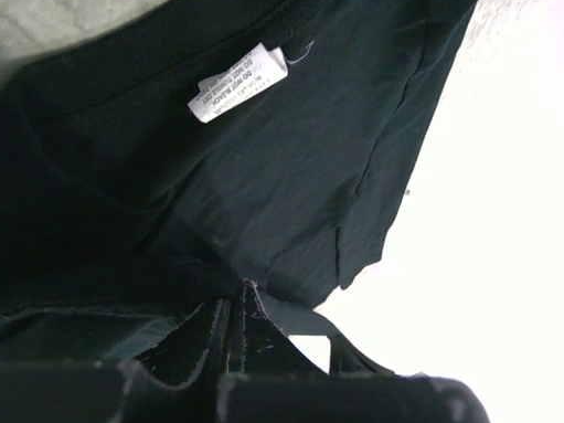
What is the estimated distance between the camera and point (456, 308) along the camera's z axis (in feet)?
2.856

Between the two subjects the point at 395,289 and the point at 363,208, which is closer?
the point at 363,208

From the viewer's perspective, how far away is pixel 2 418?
2.9 cm

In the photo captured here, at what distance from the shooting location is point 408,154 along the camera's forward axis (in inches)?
15.55

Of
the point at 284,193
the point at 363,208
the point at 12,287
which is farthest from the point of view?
the point at 363,208

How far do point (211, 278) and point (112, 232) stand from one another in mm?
46

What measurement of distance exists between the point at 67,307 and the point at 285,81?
0.118 meters

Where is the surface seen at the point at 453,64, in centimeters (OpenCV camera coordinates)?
(11.6, -10.0, 30.5)

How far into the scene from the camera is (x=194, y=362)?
2.90 inches

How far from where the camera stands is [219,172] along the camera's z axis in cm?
19.0

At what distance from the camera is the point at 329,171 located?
29.6cm

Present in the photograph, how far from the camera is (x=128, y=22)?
0.115 meters

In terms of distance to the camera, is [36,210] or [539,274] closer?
[36,210]

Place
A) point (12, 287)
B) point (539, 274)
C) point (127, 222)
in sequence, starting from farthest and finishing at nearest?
point (539, 274), point (127, 222), point (12, 287)

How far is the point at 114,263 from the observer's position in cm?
15.2

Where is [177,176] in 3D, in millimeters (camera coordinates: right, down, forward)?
(-38, -13, 154)

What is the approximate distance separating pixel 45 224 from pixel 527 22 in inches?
16.63

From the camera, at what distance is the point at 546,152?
48.4 centimetres

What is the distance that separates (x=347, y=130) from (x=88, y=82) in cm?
17.5

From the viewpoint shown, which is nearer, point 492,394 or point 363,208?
point 363,208

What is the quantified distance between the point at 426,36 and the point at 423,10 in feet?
0.051

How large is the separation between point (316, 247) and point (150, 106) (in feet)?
1.043

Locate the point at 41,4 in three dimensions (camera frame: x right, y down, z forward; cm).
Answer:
(-5.5, -4.7, 9.7)
